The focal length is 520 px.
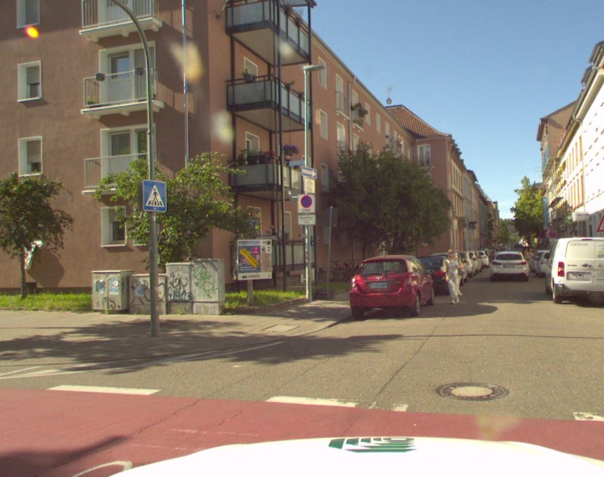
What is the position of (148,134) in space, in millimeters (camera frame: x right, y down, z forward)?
(-5275, -3625, 19323)

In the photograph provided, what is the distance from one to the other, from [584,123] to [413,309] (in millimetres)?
32135

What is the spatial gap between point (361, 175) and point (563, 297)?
13397mm

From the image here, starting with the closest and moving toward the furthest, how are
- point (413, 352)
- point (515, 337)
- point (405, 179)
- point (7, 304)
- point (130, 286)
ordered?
point (413, 352), point (515, 337), point (130, 286), point (7, 304), point (405, 179)

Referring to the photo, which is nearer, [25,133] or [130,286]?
[130,286]

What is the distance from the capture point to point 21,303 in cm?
1751

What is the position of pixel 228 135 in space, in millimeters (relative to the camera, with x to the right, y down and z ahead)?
(-2466, -3584, 18929)

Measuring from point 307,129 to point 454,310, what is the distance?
1112cm

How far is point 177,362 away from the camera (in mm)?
8353

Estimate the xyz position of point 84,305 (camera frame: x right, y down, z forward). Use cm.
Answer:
(-622, 196, 1622)

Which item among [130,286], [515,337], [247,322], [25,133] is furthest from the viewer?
[25,133]

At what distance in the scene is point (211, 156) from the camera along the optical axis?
15752 mm

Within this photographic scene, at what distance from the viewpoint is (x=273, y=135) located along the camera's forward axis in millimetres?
22189

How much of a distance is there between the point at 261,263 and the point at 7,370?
6.48 m

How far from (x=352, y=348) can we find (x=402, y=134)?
136 feet

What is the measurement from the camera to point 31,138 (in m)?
20.9

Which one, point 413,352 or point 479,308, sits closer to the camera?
point 413,352

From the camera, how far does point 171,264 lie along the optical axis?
52.0ft

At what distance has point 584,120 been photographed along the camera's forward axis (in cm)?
3670

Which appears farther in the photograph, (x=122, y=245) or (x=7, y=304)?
(x=122, y=245)

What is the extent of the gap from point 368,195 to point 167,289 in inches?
522

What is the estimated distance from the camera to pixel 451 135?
5441 cm

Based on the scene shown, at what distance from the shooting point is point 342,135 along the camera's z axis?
3120 centimetres
